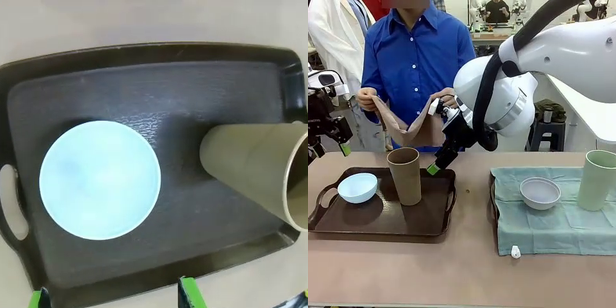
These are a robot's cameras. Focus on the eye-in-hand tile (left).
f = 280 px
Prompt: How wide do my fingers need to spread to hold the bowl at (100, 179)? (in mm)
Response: 114

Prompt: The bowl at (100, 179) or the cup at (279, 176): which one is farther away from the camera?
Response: bowl

